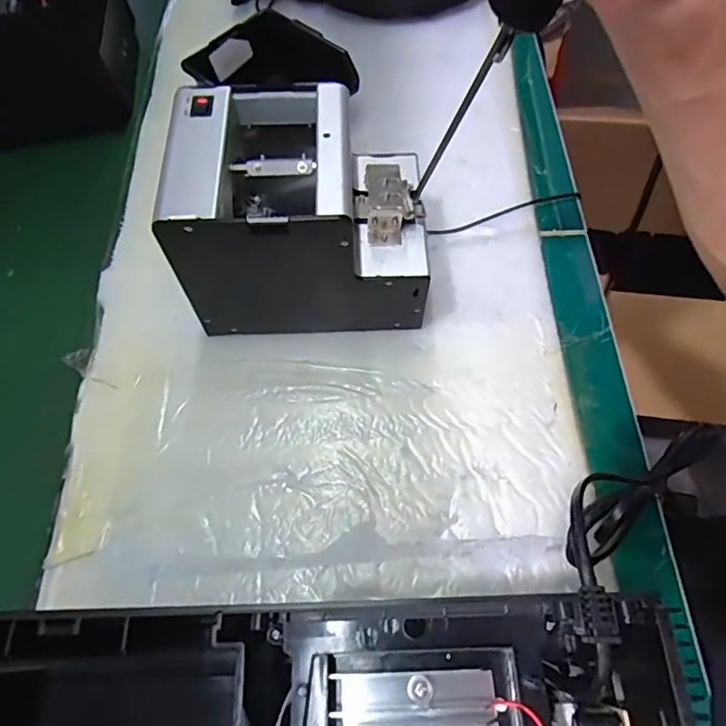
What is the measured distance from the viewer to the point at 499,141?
1.784 feet

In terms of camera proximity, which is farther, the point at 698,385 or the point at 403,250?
the point at 698,385

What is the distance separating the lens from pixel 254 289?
0.39 meters

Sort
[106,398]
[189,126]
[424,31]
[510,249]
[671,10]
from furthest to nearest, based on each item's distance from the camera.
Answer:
[424,31]
[510,249]
[106,398]
[189,126]
[671,10]

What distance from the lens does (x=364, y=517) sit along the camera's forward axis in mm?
381

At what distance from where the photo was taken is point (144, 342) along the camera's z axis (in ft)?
1.47

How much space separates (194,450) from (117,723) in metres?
0.17

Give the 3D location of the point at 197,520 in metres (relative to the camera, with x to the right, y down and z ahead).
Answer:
(-0.118, 0.112, 0.381)

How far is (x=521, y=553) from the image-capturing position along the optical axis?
0.37 metres

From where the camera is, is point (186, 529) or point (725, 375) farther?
point (725, 375)

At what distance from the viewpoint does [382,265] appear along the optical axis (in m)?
0.39

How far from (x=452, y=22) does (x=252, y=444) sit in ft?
1.76

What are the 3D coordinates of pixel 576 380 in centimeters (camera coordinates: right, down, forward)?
(17.3, 1.4, 43.2)

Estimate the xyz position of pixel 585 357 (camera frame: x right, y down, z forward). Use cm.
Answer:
(18.5, -0.5, 44.4)

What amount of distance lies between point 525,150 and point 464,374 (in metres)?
0.27

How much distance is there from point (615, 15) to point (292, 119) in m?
0.23

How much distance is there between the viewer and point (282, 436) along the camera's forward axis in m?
0.41

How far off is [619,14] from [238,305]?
0.29m

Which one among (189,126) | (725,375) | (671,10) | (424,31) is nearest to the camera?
(671,10)

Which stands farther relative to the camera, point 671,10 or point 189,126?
point 189,126

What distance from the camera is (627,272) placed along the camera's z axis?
1.31 meters

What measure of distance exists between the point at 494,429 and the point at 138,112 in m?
0.49

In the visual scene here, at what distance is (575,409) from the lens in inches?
16.44
